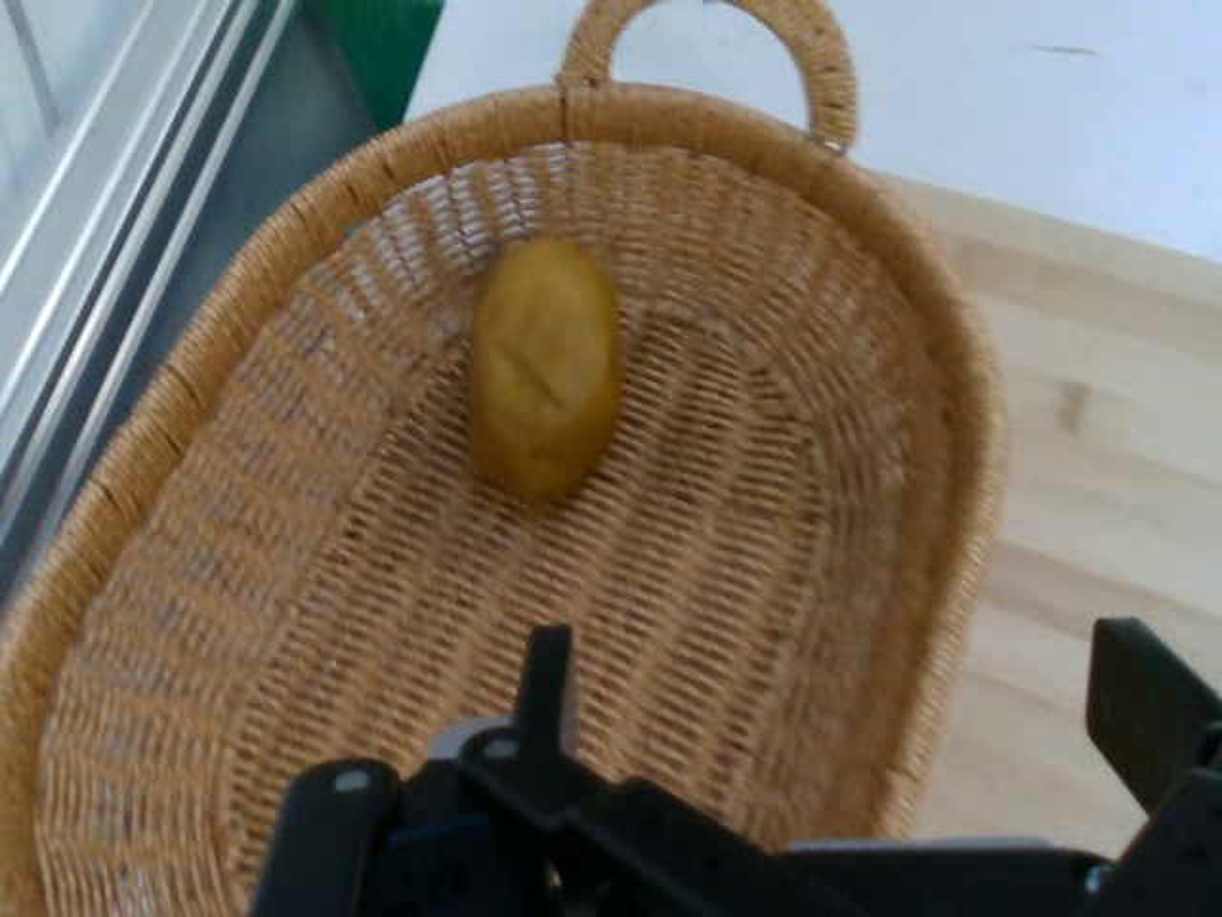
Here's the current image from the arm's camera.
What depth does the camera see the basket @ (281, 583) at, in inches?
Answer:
16.1
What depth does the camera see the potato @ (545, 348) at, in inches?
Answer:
15.0
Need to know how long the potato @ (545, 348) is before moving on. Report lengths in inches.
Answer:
3.6
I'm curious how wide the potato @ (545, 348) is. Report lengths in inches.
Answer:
1.9
